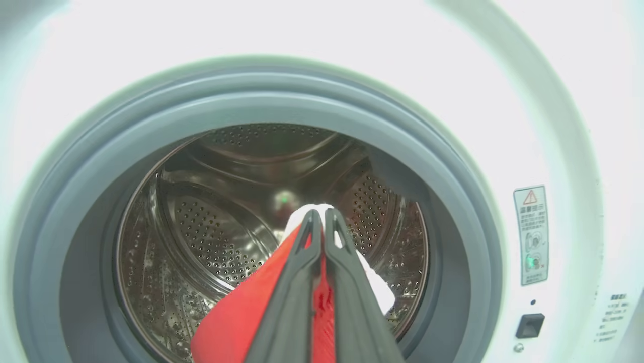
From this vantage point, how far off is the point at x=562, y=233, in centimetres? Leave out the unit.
15.7

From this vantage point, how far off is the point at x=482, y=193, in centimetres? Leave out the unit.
14.2

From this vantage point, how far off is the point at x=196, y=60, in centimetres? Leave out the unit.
11.3

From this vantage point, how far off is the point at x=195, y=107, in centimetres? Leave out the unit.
11.7

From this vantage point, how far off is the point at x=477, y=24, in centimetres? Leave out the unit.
12.3

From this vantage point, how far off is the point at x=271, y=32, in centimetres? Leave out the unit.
11.5

